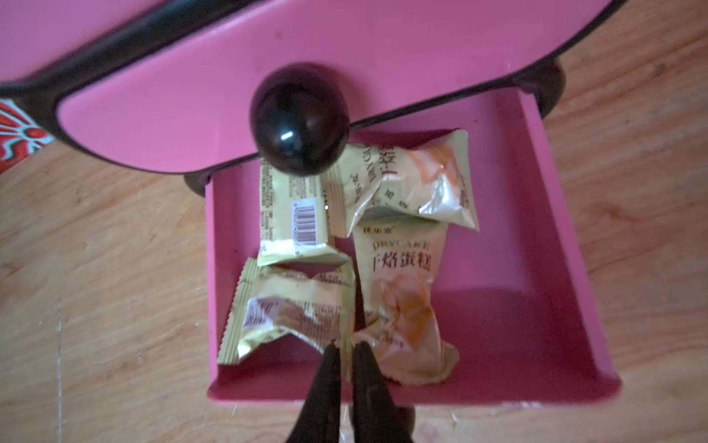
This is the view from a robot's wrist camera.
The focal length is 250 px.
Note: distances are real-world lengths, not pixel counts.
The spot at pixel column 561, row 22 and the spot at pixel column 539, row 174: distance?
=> 4.5 cm.
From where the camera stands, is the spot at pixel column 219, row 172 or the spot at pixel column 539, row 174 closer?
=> The spot at pixel column 539, row 174.
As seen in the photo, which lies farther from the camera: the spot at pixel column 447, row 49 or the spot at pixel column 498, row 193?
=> The spot at pixel column 498, row 193.
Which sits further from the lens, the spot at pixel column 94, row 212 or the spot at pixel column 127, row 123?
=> The spot at pixel column 94, row 212.
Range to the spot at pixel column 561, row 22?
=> 7.1 cm.
